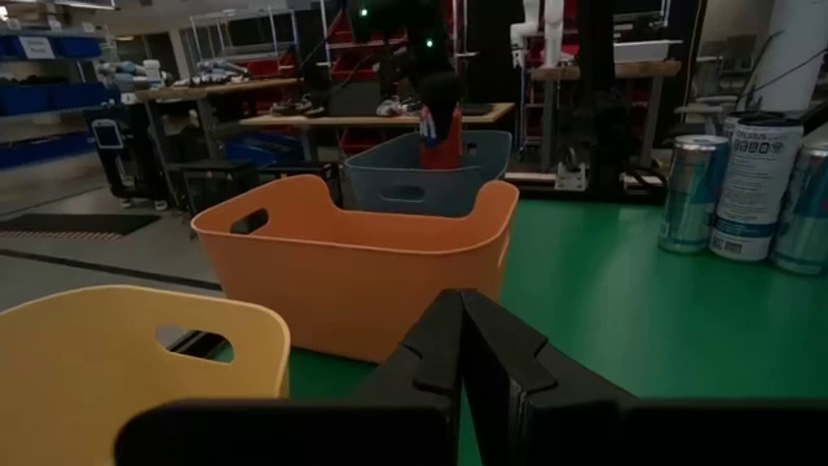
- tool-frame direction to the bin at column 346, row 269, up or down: down
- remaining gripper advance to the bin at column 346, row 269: 195 mm
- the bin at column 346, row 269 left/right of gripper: left
